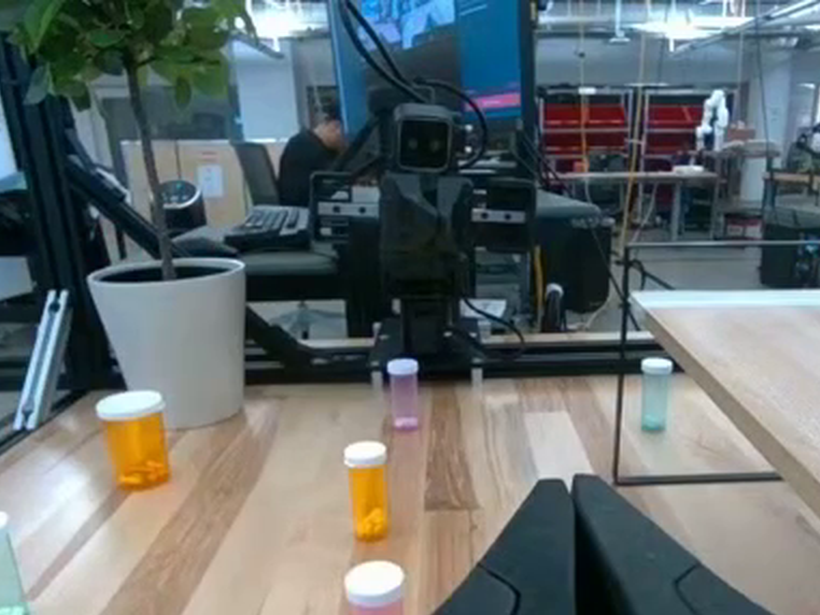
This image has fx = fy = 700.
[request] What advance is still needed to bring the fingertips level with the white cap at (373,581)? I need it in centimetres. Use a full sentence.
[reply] To be level with the white cap at (373,581), the gripper must still advance 16.4 cm.
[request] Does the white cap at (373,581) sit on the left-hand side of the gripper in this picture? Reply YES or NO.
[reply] YES
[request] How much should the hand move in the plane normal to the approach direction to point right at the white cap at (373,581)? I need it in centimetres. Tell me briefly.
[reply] Move 6.5 cm left and 13.1 cm down.
